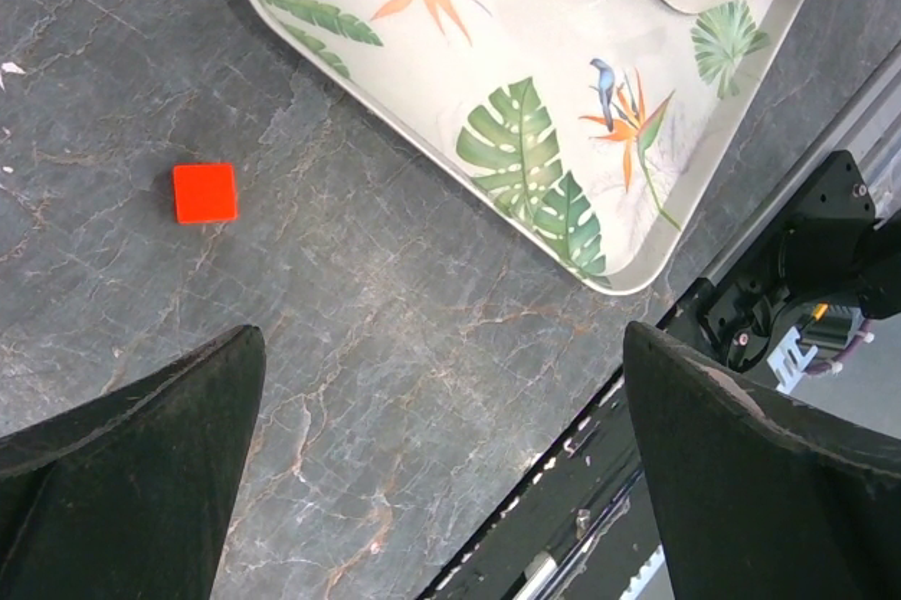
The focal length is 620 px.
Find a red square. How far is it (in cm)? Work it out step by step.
Location: (203, 182)
Opposite edges: (205, 164), (205, 222)
Size in the image = 222 - 164 = 58 px
True size ≈ 2.5 cm
Depth = focal length · true size / size in the image = 620 · 2.5 / 58 = 26.7 cm
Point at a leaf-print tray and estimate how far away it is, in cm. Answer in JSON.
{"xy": [563, 89], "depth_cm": 37.1}
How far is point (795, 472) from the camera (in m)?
0.075
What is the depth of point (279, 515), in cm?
31.5
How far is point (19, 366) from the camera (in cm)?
26.4
